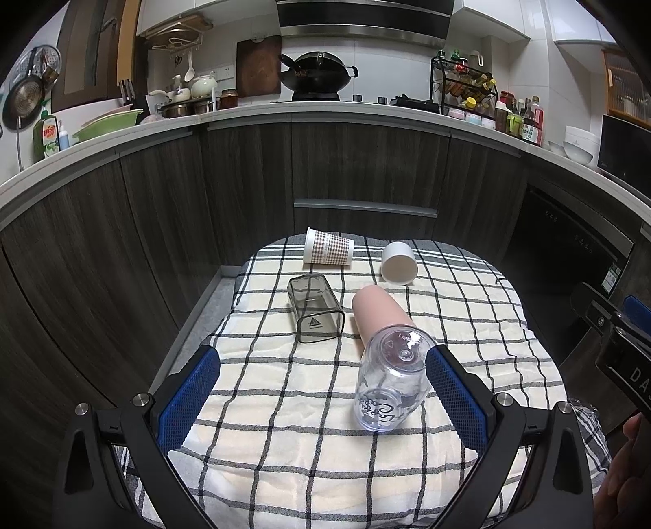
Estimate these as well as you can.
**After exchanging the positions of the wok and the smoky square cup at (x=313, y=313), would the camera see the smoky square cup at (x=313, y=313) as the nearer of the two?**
no

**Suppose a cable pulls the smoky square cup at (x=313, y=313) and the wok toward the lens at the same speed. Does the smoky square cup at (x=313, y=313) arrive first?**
yes

